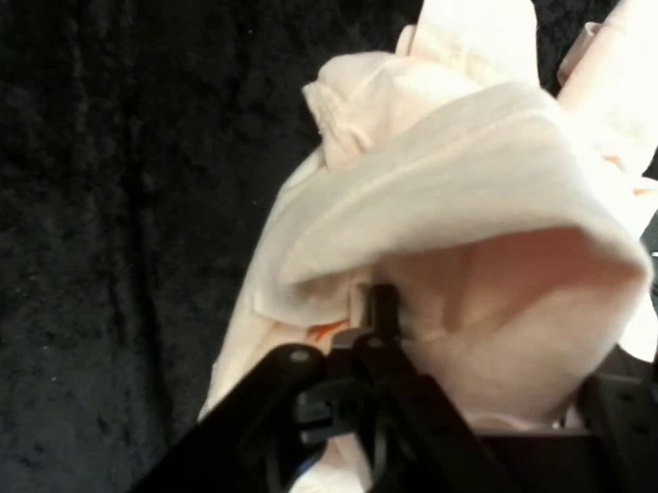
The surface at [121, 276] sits 18 centimetres from the camera.
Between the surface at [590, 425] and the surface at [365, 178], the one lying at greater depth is the surface at [365, 178].
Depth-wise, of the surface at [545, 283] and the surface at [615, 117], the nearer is the surface at [545, 283].
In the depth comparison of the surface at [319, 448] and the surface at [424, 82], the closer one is the surface at [319, 448].
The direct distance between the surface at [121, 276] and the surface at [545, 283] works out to 14 centimetres.
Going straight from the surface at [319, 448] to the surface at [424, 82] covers 11 centimetres.
